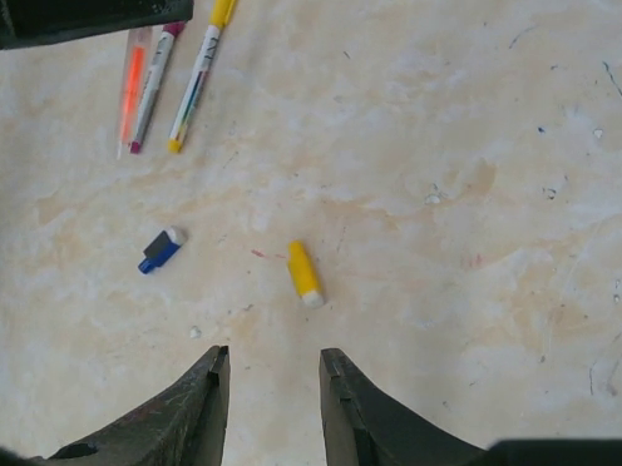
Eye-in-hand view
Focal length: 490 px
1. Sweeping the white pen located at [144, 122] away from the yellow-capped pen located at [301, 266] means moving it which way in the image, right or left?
left
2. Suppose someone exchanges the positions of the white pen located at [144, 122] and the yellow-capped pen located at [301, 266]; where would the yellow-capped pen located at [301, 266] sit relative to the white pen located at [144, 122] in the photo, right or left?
left
